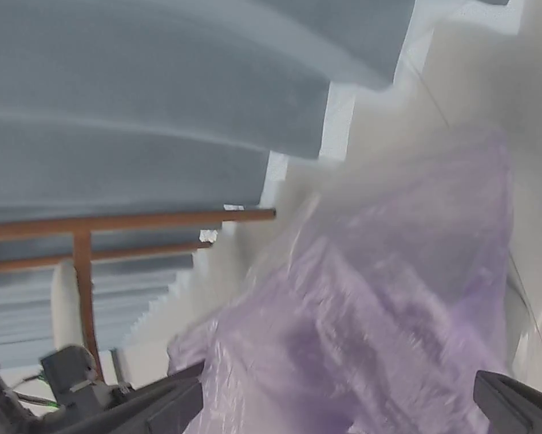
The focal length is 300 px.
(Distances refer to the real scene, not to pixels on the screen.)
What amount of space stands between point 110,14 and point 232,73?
167mm

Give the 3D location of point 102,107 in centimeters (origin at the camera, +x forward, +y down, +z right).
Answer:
(31.2, -12.1, -19.2)

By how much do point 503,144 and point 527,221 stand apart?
0.334 ft

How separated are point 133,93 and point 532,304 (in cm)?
53.8

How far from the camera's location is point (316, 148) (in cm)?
50.0

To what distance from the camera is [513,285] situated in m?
0.278

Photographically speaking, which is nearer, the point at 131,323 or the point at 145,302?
the point at 145,302

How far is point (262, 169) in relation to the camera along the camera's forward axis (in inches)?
25.17

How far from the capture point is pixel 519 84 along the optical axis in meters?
0.266

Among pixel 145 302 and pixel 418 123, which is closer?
pixel 418 123

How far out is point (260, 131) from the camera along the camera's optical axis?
43.4 centimetres

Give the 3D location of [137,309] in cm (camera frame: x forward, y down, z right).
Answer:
(145.7, 45.5, -70.2)

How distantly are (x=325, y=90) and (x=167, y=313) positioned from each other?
119.7 cm

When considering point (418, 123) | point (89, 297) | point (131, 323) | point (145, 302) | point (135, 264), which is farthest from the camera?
point (131, 323)

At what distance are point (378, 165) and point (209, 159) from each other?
308 mm

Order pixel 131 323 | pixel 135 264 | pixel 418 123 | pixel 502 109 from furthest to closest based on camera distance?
pixel 131 323 > pixel 135 264 > pixel 418 123 > pixel 502 109

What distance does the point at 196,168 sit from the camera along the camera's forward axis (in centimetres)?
55.2

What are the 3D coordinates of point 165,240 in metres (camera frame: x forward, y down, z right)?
(0.839, 0.063, -0.301)

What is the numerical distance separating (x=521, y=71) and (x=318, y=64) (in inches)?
10.66

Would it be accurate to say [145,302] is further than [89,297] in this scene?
Yes

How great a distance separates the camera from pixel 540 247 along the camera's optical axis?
0.824 ft

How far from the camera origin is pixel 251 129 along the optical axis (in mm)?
425

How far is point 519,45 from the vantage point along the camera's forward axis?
0.853 ft
